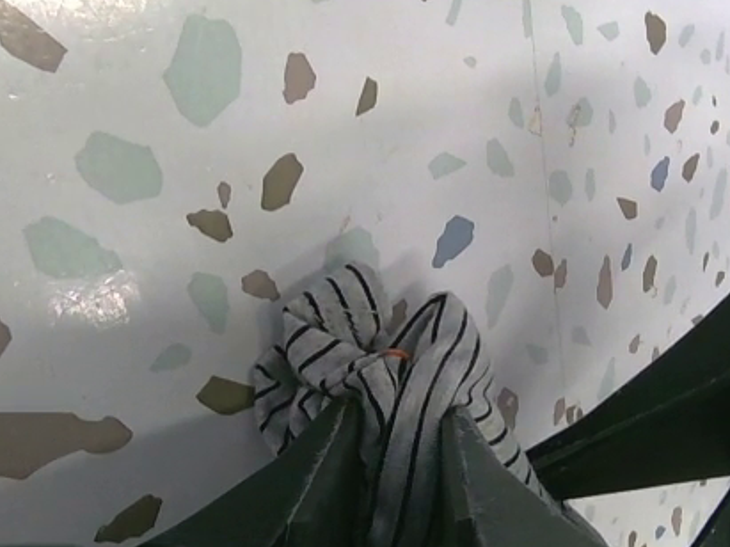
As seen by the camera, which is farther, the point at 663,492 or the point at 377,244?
the point at 663,492

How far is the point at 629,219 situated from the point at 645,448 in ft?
0.418

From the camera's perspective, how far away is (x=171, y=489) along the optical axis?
144mm

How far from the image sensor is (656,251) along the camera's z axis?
288 millimetres

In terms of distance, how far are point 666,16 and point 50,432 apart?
0.861 ft

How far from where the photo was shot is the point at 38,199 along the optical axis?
12.2cm

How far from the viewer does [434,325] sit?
0.515 feet

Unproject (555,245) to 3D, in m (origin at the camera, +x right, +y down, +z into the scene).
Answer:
(0.065, -0.009, 0.232)

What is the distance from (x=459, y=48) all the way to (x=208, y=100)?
78 mm

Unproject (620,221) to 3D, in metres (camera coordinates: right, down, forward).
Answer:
(0.100, -0.021, 0.263)

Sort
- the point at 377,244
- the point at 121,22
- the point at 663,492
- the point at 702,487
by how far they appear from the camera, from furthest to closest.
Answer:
the point at 702,487, the point at 663,492, the point at 377,244, the point at 121,22

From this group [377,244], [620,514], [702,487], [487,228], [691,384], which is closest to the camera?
[691,384]

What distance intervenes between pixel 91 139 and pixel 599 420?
0.126 meters

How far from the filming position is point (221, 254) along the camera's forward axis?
0.480 feet

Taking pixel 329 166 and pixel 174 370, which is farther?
pixel 329 166

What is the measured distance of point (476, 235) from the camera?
0.202 metres

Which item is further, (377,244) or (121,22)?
(377,244)

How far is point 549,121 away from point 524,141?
0.015 meters

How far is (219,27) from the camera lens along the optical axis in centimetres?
14.0

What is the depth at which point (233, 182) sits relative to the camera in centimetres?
14.6

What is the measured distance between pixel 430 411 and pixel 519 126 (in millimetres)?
108

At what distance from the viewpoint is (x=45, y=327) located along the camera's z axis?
12.4 cm

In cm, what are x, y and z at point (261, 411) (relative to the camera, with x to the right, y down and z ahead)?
(-2.3, 3.1, 15.5)
